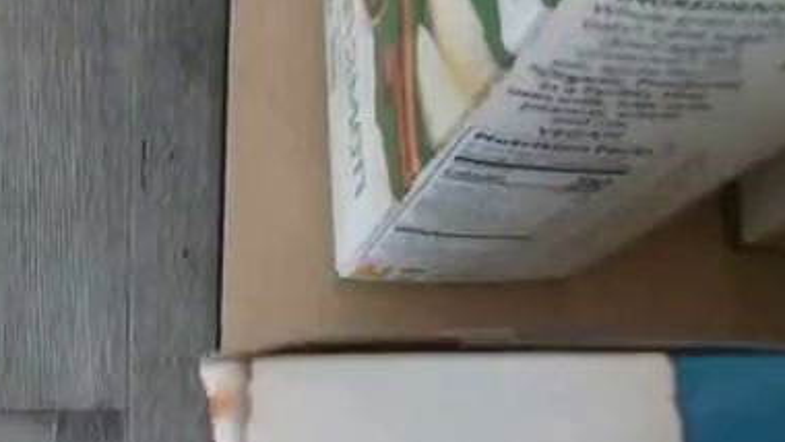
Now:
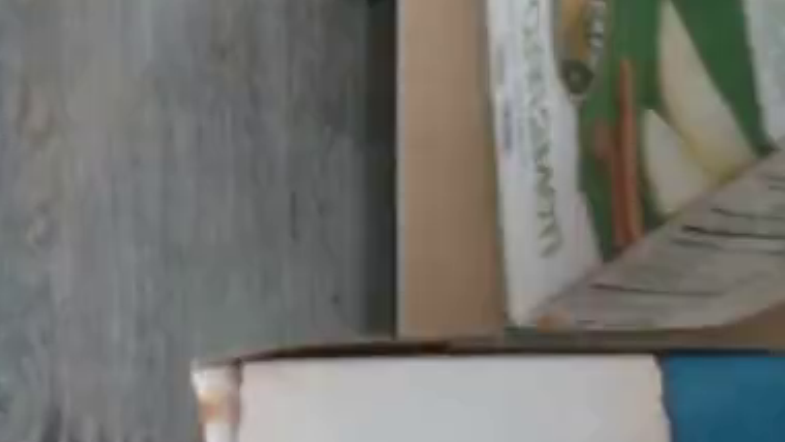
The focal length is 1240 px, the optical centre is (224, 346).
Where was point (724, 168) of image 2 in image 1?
[476, 85]
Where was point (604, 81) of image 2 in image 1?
[391, 0]
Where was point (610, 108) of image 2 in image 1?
[395, 29]
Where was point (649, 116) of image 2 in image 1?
[421, 34]
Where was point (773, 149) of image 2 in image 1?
[512, 59]
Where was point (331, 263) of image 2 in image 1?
[182, 215]
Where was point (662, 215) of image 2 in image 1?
[433, 144]
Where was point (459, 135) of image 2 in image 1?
[292, 73]
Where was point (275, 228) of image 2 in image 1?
[124, 177]
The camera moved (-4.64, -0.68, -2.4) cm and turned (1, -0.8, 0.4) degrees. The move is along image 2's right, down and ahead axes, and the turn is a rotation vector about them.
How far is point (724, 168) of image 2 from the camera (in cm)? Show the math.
Same point in image 1: (476, 85)
Lens distortion: small
With the camera's turn undone = (476, 85) rotated by (-1, 0.8, -0.4) degrees = (491, 105)
Disparity in x = 491 - 724 = -233 px
Pixels from centre = 491 - 224 = 267 px
Depth = (focal length * move right - pixels from centre * move ahead) / disparity = (1240 * (-4.64) - 267 * (-2.4)) / (-233) = (-5753.6 - (-640.8)) / (-233) = -5112.8 / (-233) = 21.9 cm
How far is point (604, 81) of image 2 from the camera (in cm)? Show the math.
Same point in image 1: (391, 0)
Lens distortion: small
With the camera's turn undone = (391, 0) rotated by (-1, 0.8, -0.4) degrees = (405, 21)
Disparity in x = 405 - 604 = -199 px
Pixels from centre = 405 - 224 = 181 px
Depth = (focal length * move right - pixels from centre * move ahead) / disparity = (1240 * (-4.64) - 181 * (-2.4)) / (-199) = (-5753.6 - (-434.4)) / (-199) = -5319.2 / (-199) = 26.7 cm
